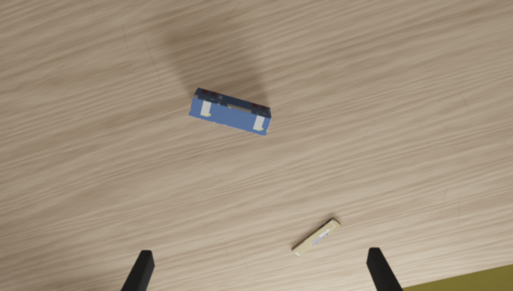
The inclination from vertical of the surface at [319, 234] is 89°.
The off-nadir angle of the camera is 27°.
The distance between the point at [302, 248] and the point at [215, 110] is 0.238 m.
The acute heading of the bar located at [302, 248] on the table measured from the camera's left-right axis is 46°.
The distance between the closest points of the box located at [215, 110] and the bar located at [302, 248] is 0.161 m.
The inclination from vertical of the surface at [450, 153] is 90°.
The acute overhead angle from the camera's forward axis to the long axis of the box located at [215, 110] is 73°.
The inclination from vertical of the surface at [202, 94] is 0°.
